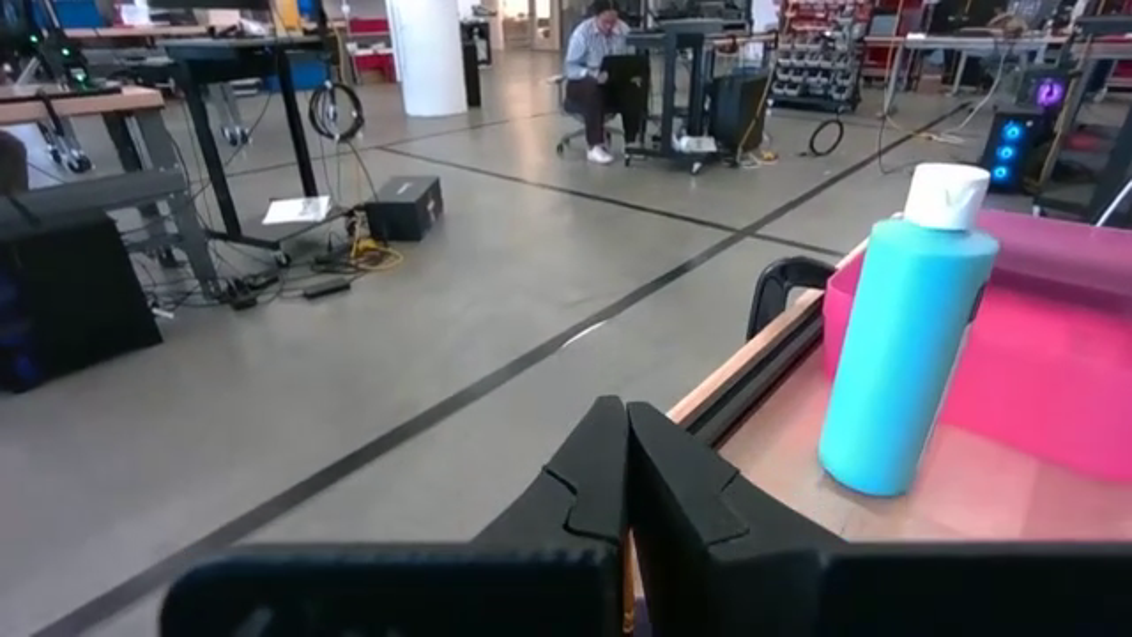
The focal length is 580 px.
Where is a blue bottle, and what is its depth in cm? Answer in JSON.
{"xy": [929, 255], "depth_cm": 23.5}
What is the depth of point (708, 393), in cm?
35.5
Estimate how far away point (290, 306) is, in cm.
237.1
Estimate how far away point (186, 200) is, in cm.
226.1
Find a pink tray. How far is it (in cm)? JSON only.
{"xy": [1039, 395], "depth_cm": 30.3}
